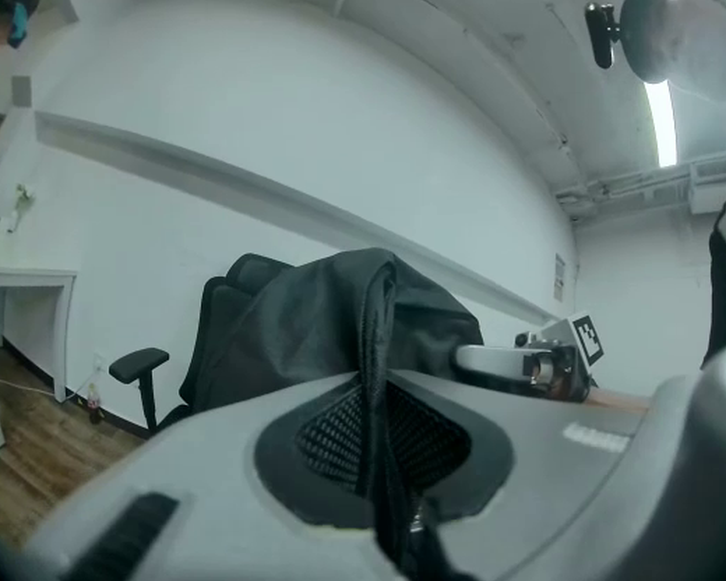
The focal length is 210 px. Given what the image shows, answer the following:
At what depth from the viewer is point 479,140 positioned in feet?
4.400

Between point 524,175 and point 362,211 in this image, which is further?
point 524,175

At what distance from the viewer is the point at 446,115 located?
47.12 inches

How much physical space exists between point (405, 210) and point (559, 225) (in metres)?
2.467

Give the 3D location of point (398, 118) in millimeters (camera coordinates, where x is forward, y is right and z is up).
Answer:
(1030, 218, 1044)

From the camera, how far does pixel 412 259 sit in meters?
1.252

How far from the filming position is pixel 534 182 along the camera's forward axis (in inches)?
67.83

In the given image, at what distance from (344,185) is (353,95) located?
2.032 ft

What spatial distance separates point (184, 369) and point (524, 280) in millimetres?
2381

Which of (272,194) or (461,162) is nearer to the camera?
(272,194)

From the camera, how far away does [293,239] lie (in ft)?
3.282

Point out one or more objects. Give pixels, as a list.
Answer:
- strap [374,391]
- bag [321,313]

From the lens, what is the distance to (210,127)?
660 mm

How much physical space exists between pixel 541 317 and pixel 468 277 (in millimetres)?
1435

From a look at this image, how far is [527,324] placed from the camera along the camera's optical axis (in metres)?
1.845

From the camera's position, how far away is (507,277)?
1.433 m

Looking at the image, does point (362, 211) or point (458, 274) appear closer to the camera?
point (362, 211)

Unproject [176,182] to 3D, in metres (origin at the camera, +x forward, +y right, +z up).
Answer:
(0.758, -0.928, 0.515)
